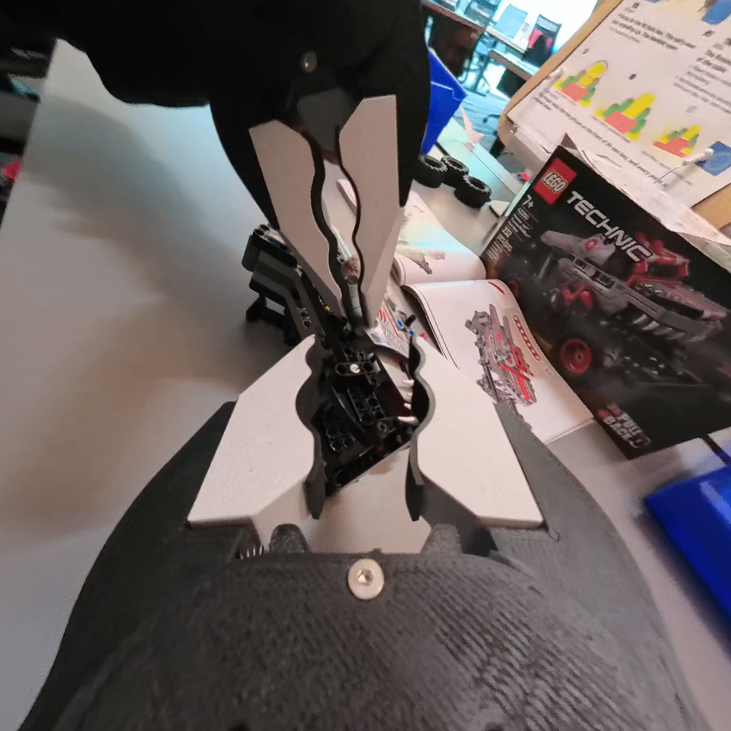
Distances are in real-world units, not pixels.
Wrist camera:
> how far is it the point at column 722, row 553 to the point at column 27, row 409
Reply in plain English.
Straight-line distance, the point at column 722, row 553 to the point at column 27, row 409: 431 millimetres.
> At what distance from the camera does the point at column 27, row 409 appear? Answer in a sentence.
In this image, the depth of the point at column 27, row 409 is roughly 161 millimetres.
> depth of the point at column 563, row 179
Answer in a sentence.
The point at column 563, row 179 sits 285 millimetres from the camera.
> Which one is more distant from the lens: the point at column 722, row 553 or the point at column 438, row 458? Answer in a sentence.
Comparing how far the point at column 722, row 553 and the point at column 438, row 458 are from the camera, the farther is the point at column 722, row 553.
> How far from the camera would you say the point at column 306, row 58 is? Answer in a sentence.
From the viewpoint of this photo, the point at column 306, row 58 is 118 millimetres away.
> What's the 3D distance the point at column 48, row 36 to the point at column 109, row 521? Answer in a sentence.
The straight-line distance between the point at column 48, row 36 and the point at column 109, row 521 is 297 millimetres.
